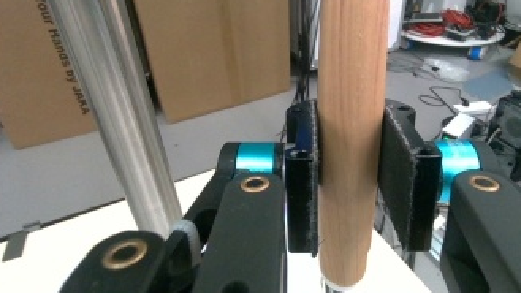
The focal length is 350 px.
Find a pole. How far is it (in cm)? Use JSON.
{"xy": [111, 86], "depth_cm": 10.0}
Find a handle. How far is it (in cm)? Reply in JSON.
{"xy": [353, 70], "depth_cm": 8.8}
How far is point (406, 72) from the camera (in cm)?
237.1
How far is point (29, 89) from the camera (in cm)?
147.2
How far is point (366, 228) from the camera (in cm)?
11.1
